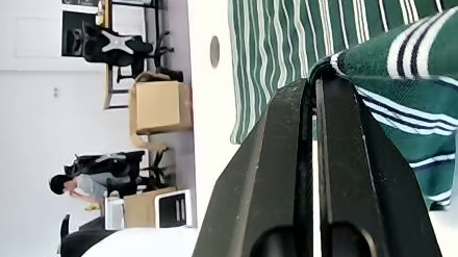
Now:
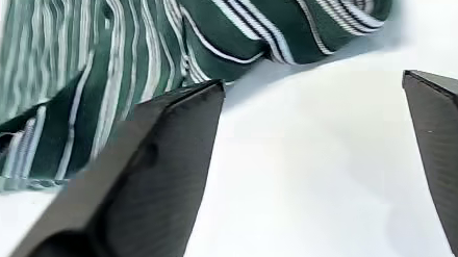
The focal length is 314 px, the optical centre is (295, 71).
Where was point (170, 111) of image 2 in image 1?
on the gripper
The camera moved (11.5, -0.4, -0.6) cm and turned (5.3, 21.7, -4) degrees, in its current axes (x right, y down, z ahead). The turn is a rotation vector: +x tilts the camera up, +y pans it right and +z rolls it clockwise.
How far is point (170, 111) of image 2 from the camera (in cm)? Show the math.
Same point in image 1: it moves with the camera, so can't triangulate
Estimated depth ≈ 7.0 cm
